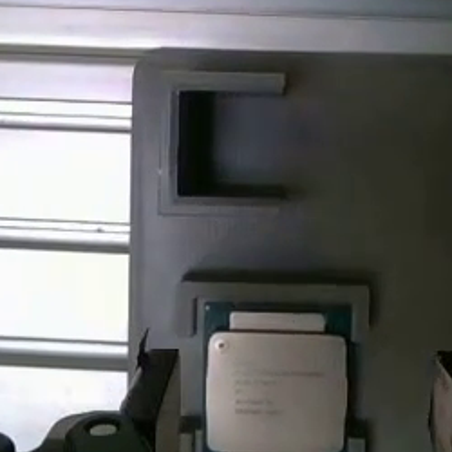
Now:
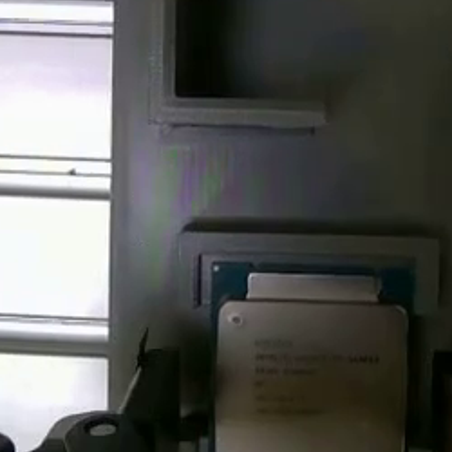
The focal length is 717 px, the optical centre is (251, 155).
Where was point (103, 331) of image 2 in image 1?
[124, 351]
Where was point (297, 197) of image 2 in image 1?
[267, 254]
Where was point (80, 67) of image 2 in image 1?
[106, 152]
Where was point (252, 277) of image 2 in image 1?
[233, 314]
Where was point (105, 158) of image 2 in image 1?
[125, 222]
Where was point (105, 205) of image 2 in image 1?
[125, 257]
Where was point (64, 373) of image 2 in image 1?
[94, 383]
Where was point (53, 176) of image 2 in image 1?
[85, 233]
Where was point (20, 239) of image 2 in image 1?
[61, 282]
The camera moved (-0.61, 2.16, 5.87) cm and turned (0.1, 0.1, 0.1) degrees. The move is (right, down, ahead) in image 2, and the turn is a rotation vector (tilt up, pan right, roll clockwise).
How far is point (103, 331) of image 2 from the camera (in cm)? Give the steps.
Match in image 1: (124, 351)
Lens distortion: small
Corrected for the turn = (124, 351) rotated by (-0.1, -0.1, -0.1) degrees = (123, 353)
Disparity in y = 353 - 331 = 22 px
Pixels from centre = 353 - 155 = 198 px
Depth = (focal length * move down - pixels from centre * move ahead) / disparity = (717 * 2.16 - 198 * 5.87) / 22 = (1548.72 - 1162.26) / 22 = 386.46 / 22 = 17.6 cm
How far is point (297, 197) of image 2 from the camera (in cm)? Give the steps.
Match in image 1: (267, 254)
Lens distortion: small
Corrected for the turn = (267, 254) rotated by (-0.1, -0.1, -0.1) degrees = (266, 255)
Disparity in y = 255 - 197 = 58 px
Pixels from centre = 255 - 155 = 100 px
Depth = (focal length * move down - pixels from centre * move ahead) / disparity = (717 * 2.16 - 100 * 5.87) / 58 = (1548.72 - 587) / 58 = 961.72 / 58 = 16.6 cm
